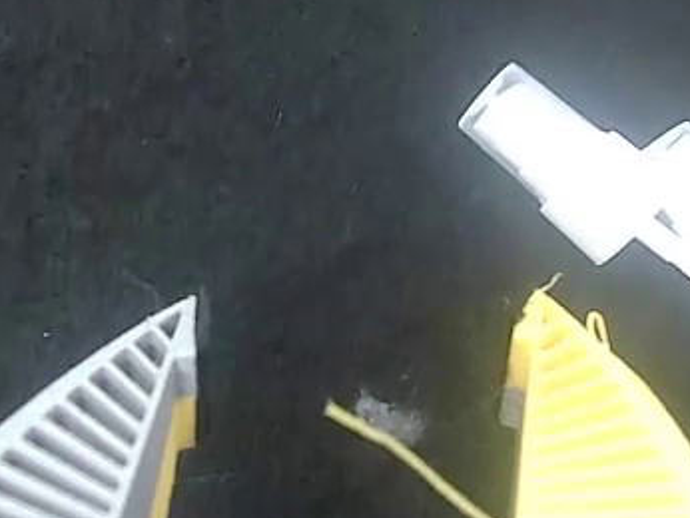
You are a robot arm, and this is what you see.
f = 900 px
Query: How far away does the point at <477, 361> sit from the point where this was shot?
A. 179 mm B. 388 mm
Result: A. 179 mm
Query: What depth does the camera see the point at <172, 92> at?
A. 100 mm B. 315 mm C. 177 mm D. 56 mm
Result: C. 177 mm
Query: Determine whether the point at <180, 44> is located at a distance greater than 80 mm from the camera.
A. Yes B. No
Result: A. Yes
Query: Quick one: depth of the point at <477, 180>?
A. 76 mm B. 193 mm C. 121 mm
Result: B. 193 mm
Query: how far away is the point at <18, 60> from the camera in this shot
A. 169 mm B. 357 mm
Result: A. 169 mm
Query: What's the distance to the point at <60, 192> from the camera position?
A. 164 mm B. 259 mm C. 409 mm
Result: A. 164 mm
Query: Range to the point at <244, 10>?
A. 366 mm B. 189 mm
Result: B. 189 mm
